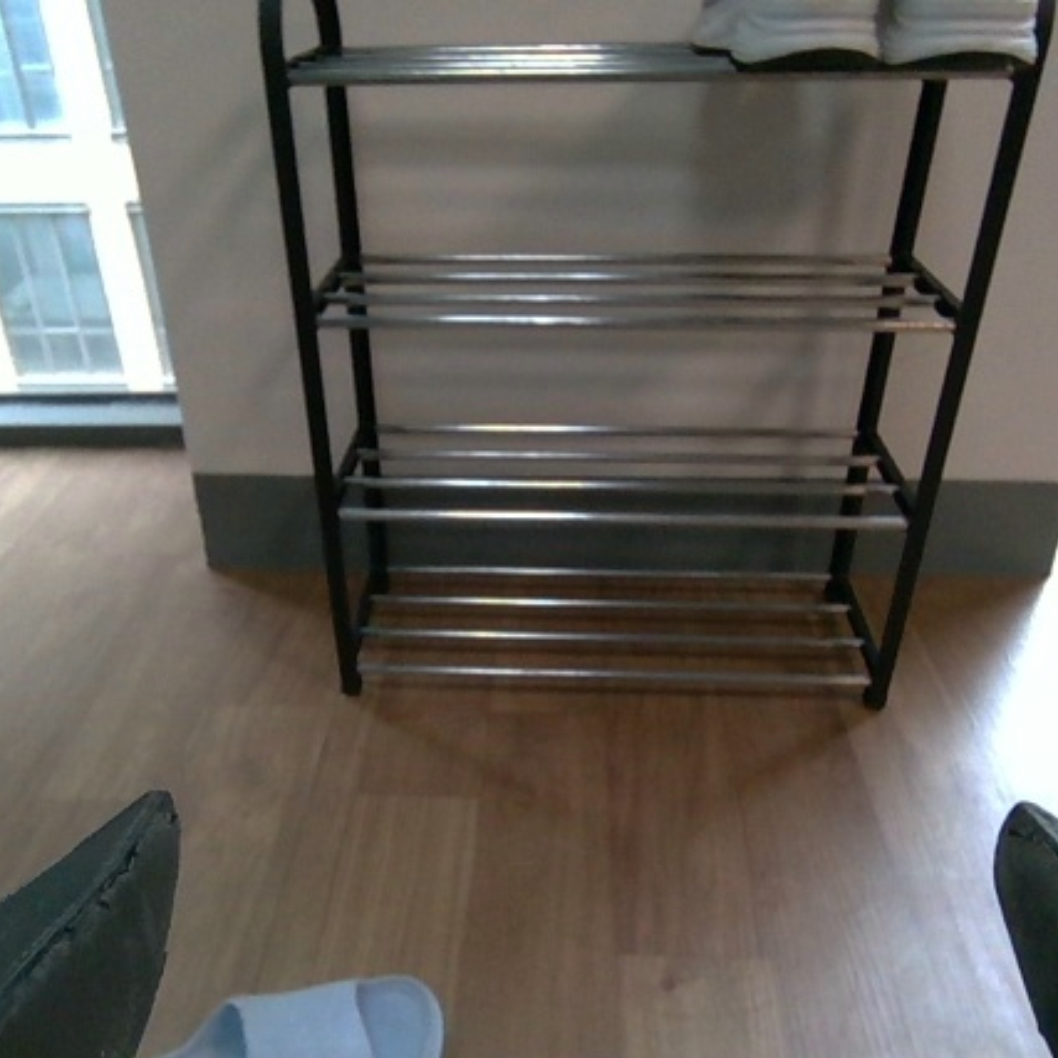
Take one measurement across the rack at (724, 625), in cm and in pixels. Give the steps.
Real span ≈ 51.3 cm
Opposite edges: (301, 354), (972, 354)
Span in the image = 972 − 301 = 671 px
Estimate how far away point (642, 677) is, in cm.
92.1
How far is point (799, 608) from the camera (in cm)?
102.9
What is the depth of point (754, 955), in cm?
68.0
